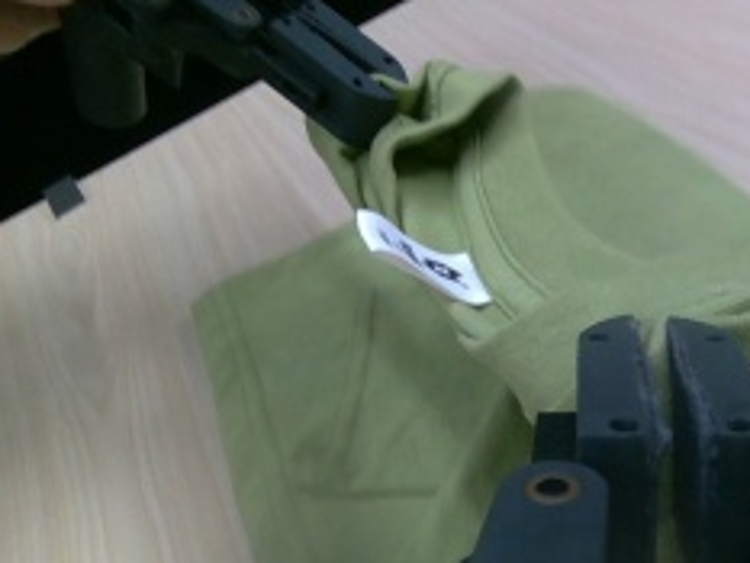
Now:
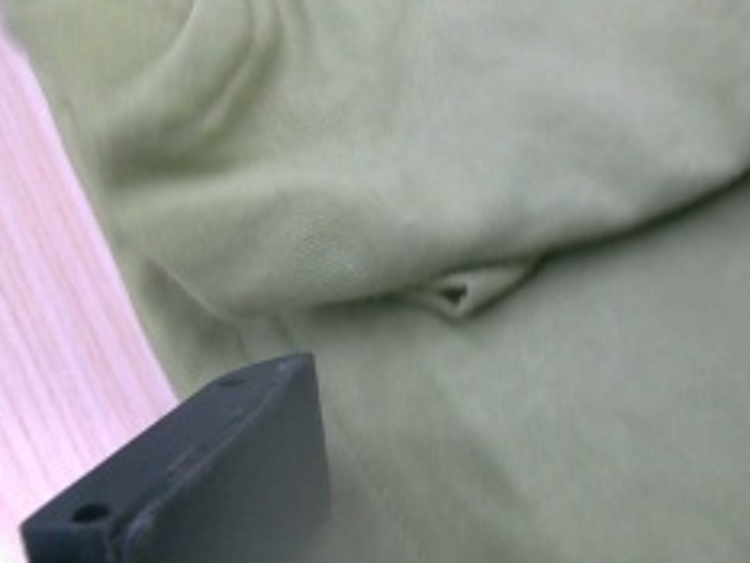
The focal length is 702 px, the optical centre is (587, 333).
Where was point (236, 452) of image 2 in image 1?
on the gripper
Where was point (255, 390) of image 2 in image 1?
on the gripper
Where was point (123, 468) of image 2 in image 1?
on the gripper
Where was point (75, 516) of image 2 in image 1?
on the gripper
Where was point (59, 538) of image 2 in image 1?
on the gripper
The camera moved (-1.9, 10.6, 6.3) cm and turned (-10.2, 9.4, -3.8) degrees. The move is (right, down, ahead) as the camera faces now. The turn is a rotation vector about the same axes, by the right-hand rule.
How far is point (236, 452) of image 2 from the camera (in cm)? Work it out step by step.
In image 1: it moves with the camera, so can't triangulate
Depth by eye ≈ 6.7 cm
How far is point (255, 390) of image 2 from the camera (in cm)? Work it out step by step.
In image 1: it moves with the camera, so can't triangulate
Depth by eye ≈ 7.5 cm
